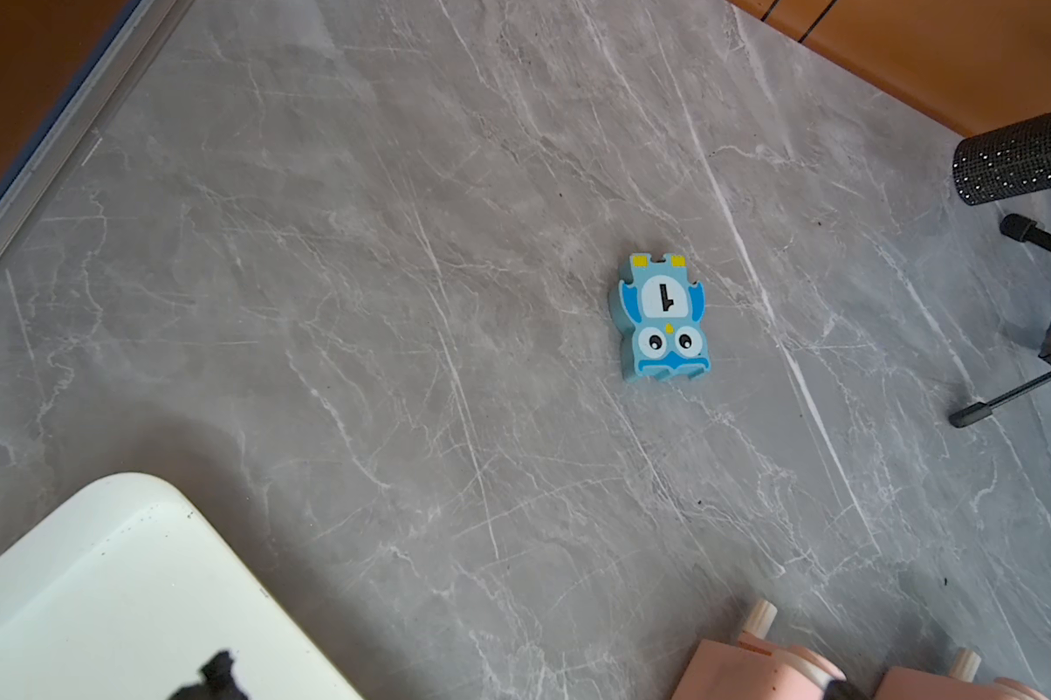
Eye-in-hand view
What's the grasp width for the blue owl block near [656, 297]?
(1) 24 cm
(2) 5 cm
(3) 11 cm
2

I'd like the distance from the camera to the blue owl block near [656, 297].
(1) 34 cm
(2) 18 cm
1

